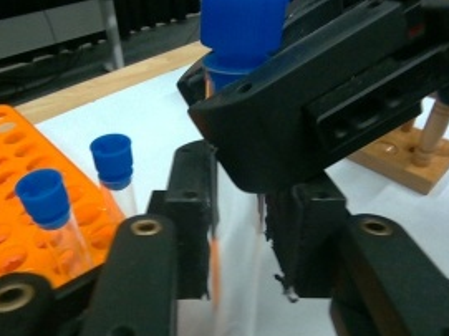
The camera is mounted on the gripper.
Where along the depth axis is the blue cap at <40, 191>, counting from the camera?
roughly 5.1 in

How much is the width of the blue cap at <40, 191>?
roughly 0.6 in

The blue cap at <40, 191>, length end to end?
roughly 0.9 in

